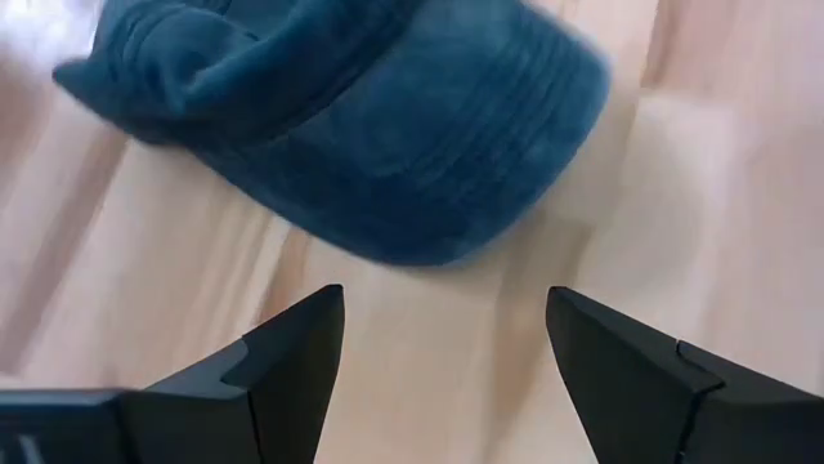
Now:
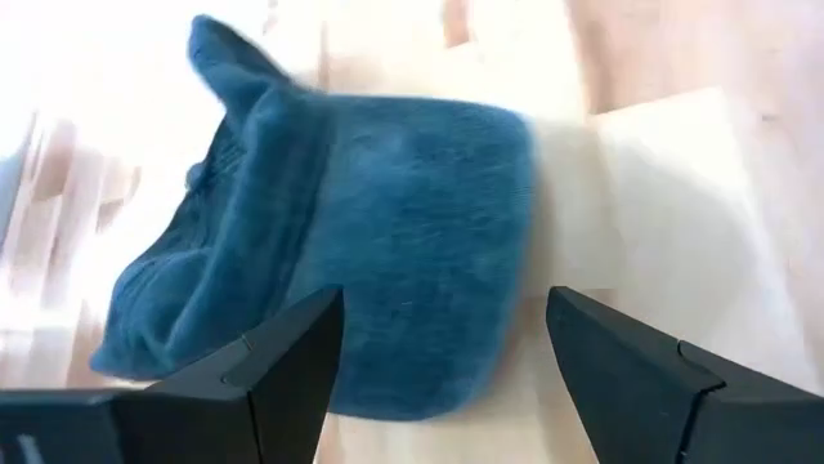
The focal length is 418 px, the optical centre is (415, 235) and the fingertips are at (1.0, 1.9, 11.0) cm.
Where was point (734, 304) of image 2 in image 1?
[674, 272]
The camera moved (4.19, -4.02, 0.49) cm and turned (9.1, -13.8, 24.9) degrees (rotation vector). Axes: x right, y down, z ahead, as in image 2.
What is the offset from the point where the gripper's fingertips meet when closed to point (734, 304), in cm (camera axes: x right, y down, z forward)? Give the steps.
In image 1: (674, 272)
Lens distortion: small
Corrected for the turn = (674, 272) rotated by (-9.1, 13.8, -24.9) degrees = (845, 190)
Parallax in y = 190 - 304 = -114 px
Pixels from centre = 190 - 235 = -45 px
Depth = (focal length * move down - pixels from centre * move ahead) / parallax = (418 * (-4.02) - (-45) * 0.49) / (-114) = (-1680.36 - (-22.05)) / (-114) = -1658.31 / (-114) = 14.5 cm
Right of the camera: about 11.2 cm
Down from the camera: about 2.4 cm
From the fingertips = (right, down, depth) - fingertips = (11.2, 2.4, 14.5) - (1.0, 1.9, 11.0) = (10.2, 0.5, 3.5) cm
Would the fingertips close on that exact spot? no
